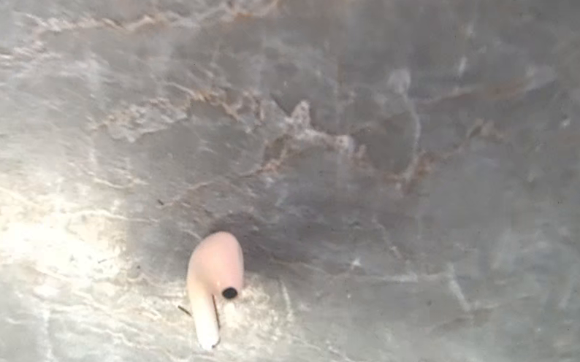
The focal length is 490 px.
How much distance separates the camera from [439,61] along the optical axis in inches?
5.12

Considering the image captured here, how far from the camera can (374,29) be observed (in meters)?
0.125

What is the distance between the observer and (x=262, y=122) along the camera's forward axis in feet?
0.415

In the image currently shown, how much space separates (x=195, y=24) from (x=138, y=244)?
56 millimetres

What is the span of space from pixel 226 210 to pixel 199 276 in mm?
19

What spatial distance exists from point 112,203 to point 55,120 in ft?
0.083

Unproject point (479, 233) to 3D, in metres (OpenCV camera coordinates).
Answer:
(0.048, 0.013, 0.143)

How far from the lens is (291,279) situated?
5.46 inches

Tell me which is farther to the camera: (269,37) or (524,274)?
(524,274)

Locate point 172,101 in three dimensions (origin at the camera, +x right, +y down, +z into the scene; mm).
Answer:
(-30, -19, 122)

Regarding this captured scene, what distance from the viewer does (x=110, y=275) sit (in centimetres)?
13.0

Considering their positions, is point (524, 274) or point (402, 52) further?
point (524, 274)

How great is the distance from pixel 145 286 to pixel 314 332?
0.050 m

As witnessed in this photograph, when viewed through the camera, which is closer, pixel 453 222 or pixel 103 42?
pixel 103 42

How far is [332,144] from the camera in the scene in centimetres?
13.1

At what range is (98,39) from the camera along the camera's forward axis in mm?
115

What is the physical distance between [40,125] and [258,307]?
0.076 meters

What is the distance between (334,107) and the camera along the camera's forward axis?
12.9 centimetres

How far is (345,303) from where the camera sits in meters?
0.143

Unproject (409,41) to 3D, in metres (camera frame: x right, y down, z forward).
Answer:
(0.027, -0.032, 0.128)

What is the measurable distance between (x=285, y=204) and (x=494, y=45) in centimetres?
6.2
